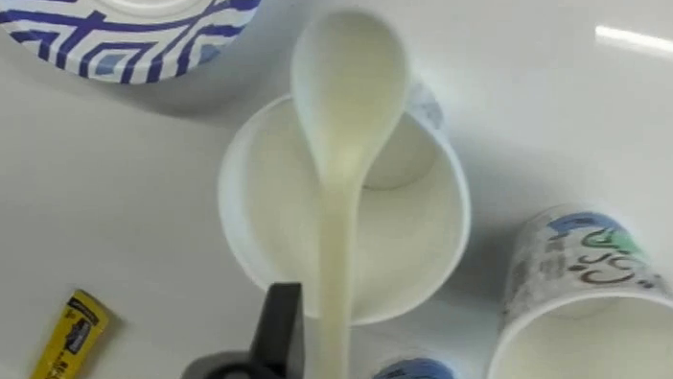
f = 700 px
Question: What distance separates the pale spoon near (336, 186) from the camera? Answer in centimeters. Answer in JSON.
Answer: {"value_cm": 22.3}

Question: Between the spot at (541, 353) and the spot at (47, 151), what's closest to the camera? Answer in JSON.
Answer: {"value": "spot at (541, 353)"}

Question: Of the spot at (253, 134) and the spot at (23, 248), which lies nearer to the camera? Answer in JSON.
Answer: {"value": "spot at (253, 134)"}

